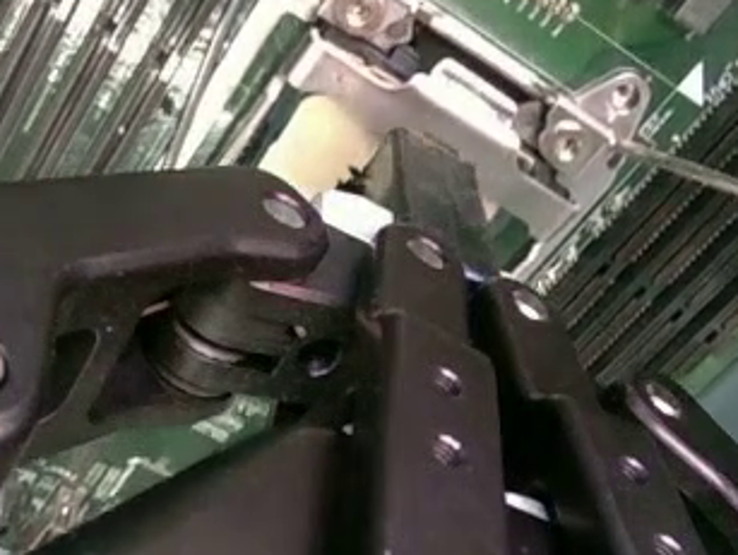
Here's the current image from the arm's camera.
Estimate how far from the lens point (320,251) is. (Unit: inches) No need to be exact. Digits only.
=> 4
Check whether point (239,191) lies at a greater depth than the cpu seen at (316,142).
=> No.
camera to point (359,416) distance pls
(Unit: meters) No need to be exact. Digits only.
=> 0.09
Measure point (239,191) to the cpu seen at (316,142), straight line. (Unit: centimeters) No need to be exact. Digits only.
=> 6
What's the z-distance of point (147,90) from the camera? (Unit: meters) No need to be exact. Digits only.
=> 0.17
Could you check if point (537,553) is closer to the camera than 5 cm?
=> No.
